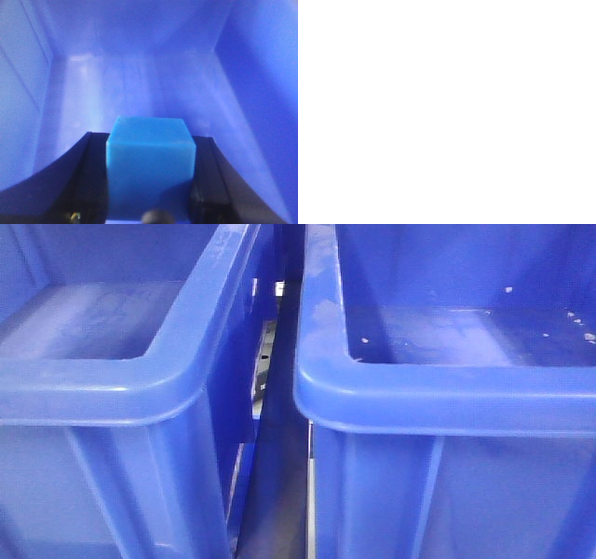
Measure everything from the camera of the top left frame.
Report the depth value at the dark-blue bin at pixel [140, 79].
15.6 inches
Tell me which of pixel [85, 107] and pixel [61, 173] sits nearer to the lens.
Pixel [61, 173]
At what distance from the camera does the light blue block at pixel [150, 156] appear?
3.3 inches
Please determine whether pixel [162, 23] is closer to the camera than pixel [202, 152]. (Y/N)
N
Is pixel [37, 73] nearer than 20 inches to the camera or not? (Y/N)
Y
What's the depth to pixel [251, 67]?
12.7 inches
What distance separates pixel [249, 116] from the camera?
13.2 inches
